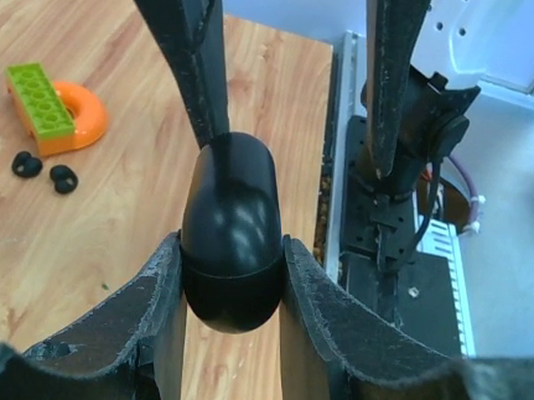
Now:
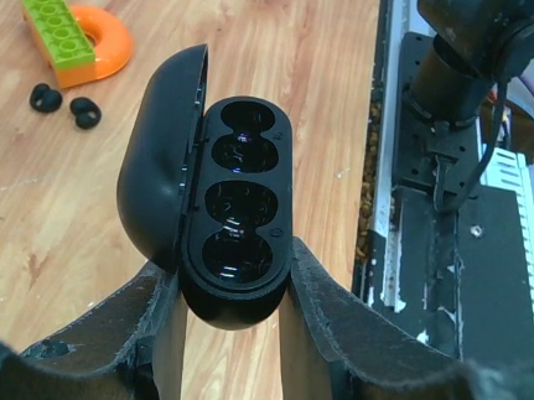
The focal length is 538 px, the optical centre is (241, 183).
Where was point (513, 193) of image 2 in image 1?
[445, 259]
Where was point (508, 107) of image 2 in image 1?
[441, 183]
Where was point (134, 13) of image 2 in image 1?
[109, 89]
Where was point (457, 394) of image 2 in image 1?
on the gripper
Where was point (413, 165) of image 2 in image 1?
[358, 233]
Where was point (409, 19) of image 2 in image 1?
[354, 103]
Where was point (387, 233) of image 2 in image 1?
hidden
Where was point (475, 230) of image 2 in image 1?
[412, 292]
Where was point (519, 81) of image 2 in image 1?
[449, 161]
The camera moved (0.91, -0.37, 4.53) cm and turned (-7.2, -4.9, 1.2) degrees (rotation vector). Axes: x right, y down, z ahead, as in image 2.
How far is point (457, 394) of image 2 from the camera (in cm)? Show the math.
Same point in image 1: it moves with the camera, so can't triangulate
Depth ≈ 3.8 cm
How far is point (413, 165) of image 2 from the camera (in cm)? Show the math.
Same point in image 1: (358, 233)
Lens distortion: small
With the camera's turn undone = (358, 233) rotated by (7.2, 4.9, -1.2) degrees = (407, 163)
Parallax in x = 407 - 413 = -6 px, too small to triangulate
Depth ≈ 43.6 cm
